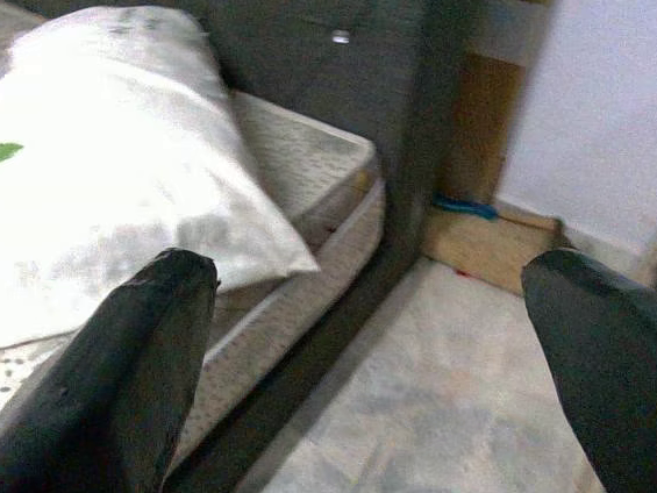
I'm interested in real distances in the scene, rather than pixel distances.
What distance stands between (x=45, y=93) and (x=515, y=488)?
0.87m

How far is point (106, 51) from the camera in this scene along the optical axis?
0.60 m

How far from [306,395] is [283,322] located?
0.26 meters

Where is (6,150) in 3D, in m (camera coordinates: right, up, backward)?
(-0.334, 0.100, -0.497)

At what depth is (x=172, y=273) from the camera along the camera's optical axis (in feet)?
0.26

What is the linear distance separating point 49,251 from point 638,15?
3.161ft

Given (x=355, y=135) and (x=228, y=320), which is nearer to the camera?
(x=228, y=320)

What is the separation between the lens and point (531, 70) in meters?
0.93

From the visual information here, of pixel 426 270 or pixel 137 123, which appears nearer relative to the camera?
pixel 137 123

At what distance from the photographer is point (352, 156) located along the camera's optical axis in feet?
2.46

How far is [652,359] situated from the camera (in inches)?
2.53

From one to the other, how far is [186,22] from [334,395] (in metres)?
0.69

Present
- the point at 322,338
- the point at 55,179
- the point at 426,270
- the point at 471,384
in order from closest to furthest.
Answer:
the point at 55,179 < the point at 322,338 < the point at 471,384 < the point at 426,270

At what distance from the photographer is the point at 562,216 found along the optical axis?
1.07m

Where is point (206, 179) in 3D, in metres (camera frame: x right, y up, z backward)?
(-0.131, 0.071, -0.508)

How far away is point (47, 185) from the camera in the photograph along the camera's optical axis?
0.47 meters

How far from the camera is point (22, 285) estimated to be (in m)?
0.47

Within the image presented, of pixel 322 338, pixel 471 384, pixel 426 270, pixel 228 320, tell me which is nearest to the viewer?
pixel 228 320

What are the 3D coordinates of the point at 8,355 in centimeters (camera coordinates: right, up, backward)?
(-30.9, -10.5, -46.6)

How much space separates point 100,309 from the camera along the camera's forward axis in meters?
0.07

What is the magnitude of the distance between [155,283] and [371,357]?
2.883ft

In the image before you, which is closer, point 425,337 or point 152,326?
point 152,326

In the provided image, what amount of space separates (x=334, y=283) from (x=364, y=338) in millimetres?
253
